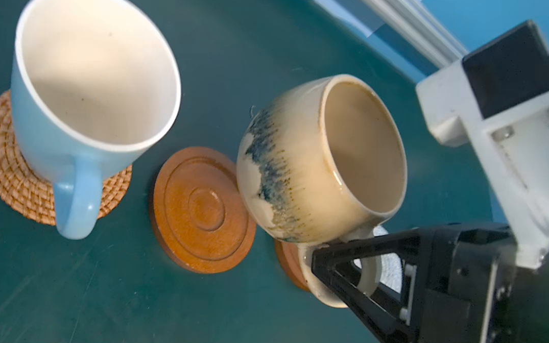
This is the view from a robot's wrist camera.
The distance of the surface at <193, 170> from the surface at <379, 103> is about 6.0 inches.
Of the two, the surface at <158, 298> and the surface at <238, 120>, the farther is the surface at <238, 120>.
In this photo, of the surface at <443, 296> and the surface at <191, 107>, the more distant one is the surface at <191, 107>.
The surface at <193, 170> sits 11.7 inches from the camera.
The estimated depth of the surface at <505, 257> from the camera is 5.8 inches.
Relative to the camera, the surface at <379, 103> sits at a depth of 9.4 inches.
